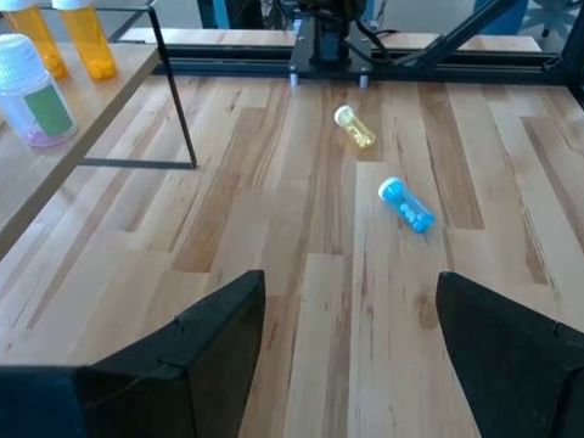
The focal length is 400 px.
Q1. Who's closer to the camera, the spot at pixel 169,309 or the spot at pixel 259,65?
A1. the spot at pixel 169,309

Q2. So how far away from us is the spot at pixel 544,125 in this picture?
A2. about 50.3cm

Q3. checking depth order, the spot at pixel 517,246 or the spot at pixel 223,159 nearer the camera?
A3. the spot at pixel 517,246

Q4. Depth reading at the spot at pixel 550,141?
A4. about 48.0cm

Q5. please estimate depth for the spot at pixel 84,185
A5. about 47.7cm

